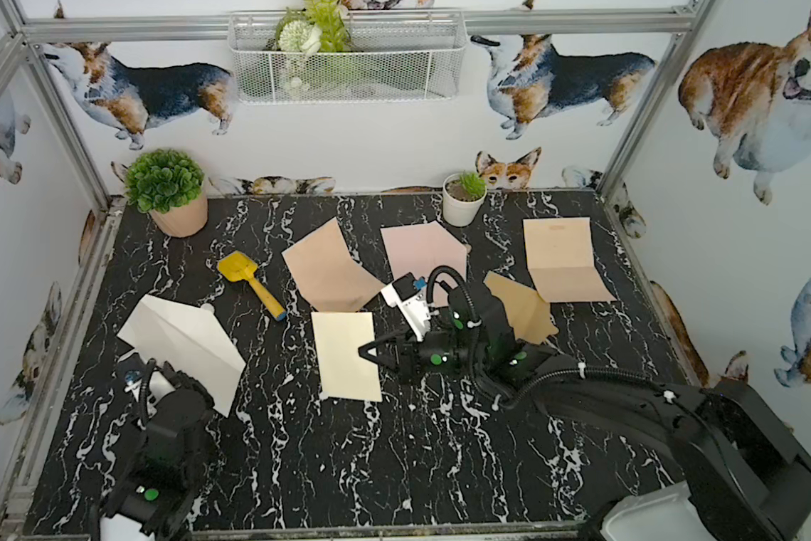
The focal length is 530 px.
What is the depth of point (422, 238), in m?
1.17
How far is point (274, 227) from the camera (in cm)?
118.4
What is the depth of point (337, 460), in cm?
86.1
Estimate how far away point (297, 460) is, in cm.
86.2
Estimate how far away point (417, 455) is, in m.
0.86
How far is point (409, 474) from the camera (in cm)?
84.6
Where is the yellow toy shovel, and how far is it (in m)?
(237, 266), 1.089 m
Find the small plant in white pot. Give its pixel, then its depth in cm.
(464, 192), 113.1 cm
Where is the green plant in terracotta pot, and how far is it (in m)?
(166, 185), 1.036 m
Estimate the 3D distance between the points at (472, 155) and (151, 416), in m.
0.86
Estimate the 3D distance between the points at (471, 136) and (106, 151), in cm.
79.8
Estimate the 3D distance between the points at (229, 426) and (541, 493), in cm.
51.2
